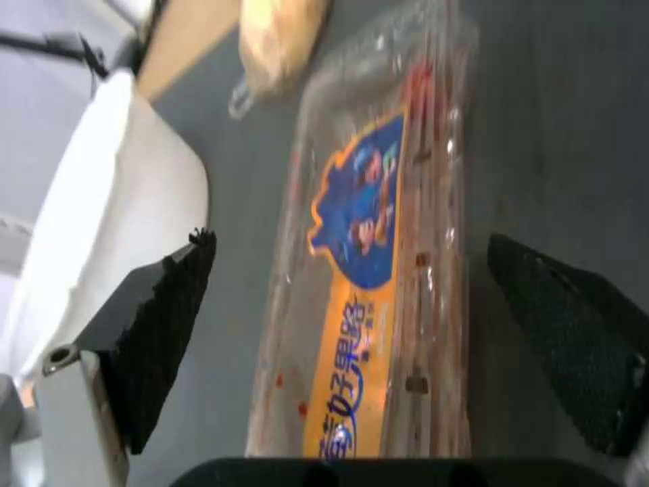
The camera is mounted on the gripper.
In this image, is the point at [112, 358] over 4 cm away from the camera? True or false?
true
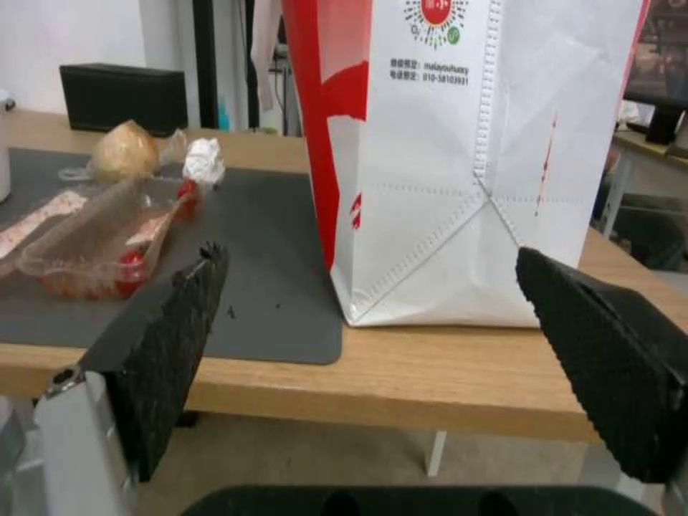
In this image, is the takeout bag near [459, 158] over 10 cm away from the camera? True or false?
true
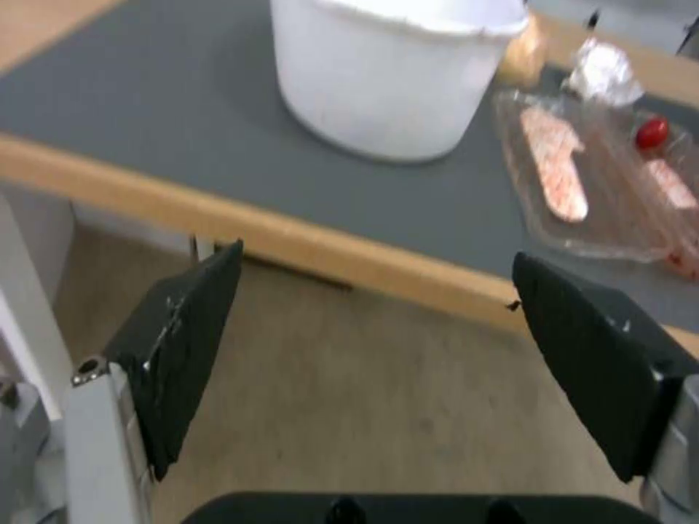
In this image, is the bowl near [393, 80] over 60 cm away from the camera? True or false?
false
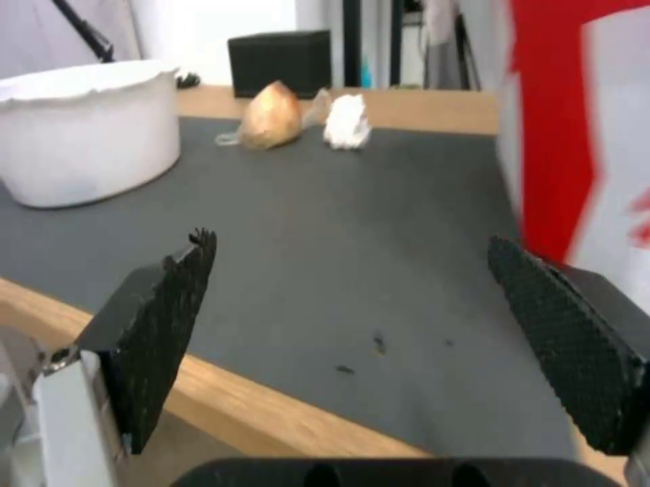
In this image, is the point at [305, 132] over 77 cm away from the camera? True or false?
false
